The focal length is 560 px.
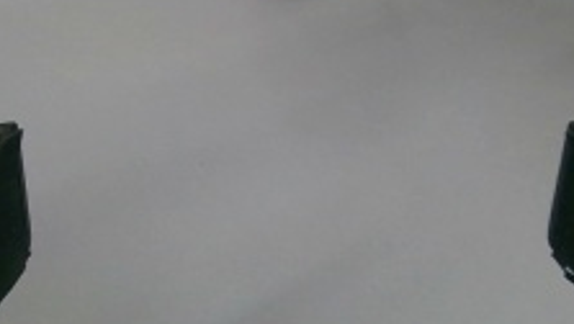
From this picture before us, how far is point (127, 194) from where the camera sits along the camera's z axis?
19.1cm

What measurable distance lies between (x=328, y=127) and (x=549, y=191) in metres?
0.085

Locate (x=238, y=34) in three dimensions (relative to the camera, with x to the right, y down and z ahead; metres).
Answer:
(-0.024, -0.062, 0.267)

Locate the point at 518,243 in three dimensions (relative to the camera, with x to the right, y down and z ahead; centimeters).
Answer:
(7.8, 2.7, 20.3)

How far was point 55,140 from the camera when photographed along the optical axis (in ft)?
0.668

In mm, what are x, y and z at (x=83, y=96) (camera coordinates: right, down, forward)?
(-84, -27, 222)

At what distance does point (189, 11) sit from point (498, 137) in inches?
6.11

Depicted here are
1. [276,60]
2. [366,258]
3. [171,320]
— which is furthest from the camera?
[276,60]

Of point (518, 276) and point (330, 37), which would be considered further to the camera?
point (330, 37)

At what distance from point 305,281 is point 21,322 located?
0.276ft

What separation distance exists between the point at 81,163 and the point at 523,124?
18.3 cm

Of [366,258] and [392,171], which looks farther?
[392,171]

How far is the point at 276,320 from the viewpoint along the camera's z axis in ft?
0.554

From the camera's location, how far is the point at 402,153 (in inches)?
8.90

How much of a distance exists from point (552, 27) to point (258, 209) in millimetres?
212

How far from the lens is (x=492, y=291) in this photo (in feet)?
0.615

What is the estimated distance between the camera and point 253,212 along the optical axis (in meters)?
0.195

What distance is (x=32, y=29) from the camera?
24.8 cm

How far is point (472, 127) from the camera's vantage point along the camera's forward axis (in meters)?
0.243

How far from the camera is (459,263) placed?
7.60 inches

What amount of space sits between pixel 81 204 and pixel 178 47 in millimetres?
98

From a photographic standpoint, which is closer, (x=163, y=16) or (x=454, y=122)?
(x=454, y=122)

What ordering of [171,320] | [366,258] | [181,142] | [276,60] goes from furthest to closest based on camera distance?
[276,60], [181,142], [366,258], [171,320]
